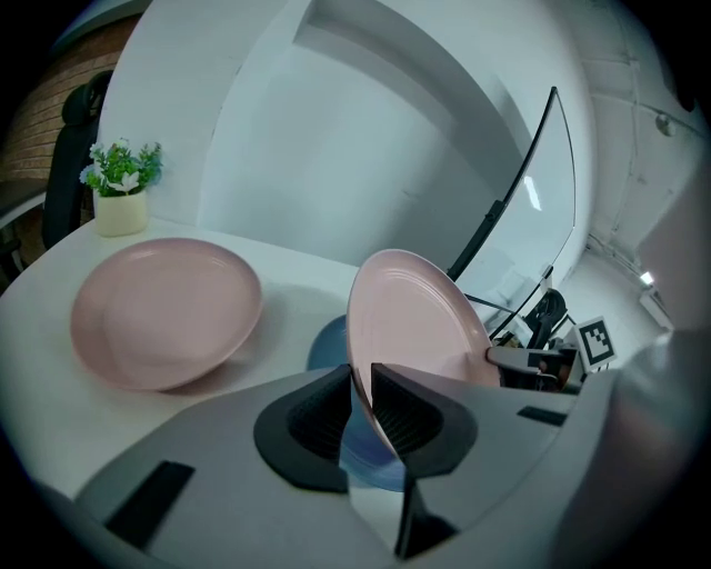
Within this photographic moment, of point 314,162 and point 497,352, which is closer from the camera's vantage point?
point 497,352

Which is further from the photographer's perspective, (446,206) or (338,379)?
(446,206)

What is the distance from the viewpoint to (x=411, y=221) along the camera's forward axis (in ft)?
2.218

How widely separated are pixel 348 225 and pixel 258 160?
370 millimetres

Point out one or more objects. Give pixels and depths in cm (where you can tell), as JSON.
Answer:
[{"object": "large pink plate", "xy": [413, 321]}, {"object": "blue plate", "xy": [324, 348], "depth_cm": 19.9}]

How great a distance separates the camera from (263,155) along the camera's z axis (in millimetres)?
383

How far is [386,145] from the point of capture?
1.530 feet

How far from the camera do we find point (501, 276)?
0.606 metres

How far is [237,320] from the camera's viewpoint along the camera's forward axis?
0.594ft

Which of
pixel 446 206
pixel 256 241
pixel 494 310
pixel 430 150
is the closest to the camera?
pixel 256 241

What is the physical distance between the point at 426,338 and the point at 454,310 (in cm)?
8.7

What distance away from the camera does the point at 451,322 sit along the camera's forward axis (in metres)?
0.222

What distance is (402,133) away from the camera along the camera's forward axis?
452 millimetres

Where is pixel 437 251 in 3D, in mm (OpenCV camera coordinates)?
(412, -164, 823)

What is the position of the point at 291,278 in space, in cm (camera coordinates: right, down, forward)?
(-13.3, -0.9, 31.9)

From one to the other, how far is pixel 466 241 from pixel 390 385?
1.004 meters

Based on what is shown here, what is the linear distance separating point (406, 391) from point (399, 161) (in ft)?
2.191

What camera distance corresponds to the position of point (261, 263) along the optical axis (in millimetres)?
310
